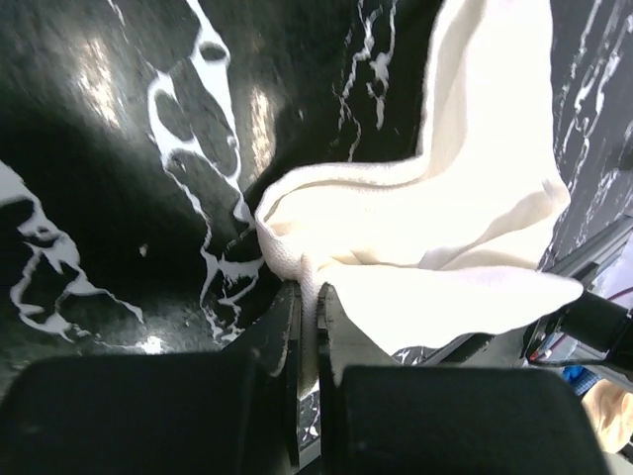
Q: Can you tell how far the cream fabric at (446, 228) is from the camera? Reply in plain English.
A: It's roughly 0.210 m from the lens.
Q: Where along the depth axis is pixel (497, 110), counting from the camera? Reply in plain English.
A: 0.202 m.
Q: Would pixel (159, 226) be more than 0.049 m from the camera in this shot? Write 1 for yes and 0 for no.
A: 1
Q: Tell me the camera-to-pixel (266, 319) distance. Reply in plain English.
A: It's roughly 0.102 m from the lens.
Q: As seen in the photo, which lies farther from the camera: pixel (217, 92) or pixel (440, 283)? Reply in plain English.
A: Farther: pixel (440, 283)
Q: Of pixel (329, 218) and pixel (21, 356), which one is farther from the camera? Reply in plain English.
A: It would be pixel (329, 218).
